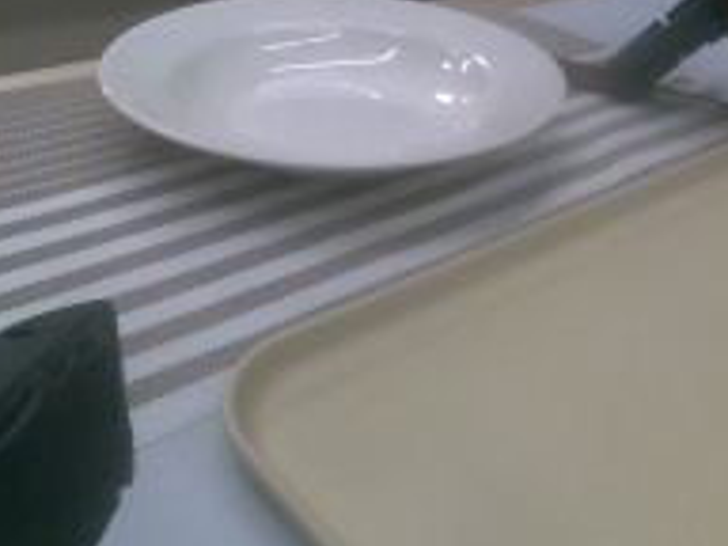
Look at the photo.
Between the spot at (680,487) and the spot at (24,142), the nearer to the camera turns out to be the spot at (680,487).
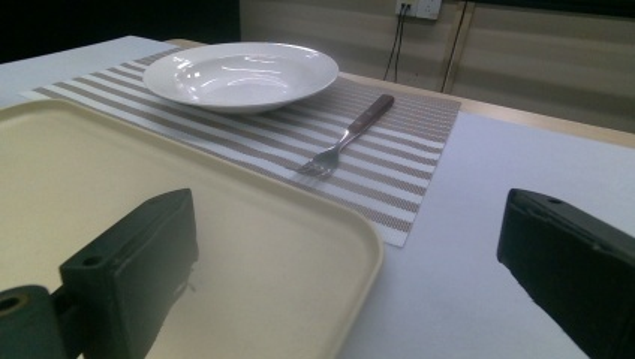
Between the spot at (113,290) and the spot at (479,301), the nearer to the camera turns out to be the spot at (113,290).
